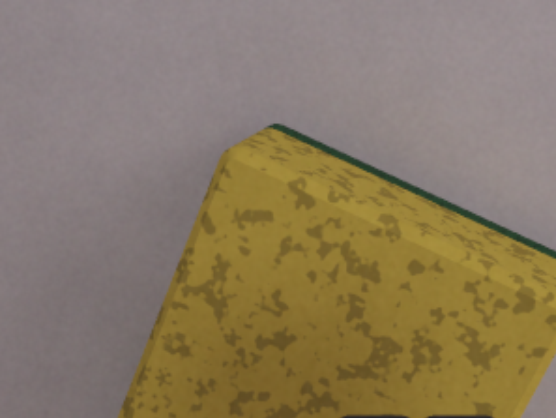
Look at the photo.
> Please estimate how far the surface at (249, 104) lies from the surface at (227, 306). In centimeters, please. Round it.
~5 cm
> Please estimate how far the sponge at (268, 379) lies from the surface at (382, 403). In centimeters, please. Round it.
~2 cm
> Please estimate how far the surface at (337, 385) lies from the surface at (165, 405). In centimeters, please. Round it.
~4 cm
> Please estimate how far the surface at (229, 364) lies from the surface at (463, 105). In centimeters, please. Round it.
~7 cm
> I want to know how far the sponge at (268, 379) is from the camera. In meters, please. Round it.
~0.19 m
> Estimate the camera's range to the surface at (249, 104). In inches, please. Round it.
~8 in
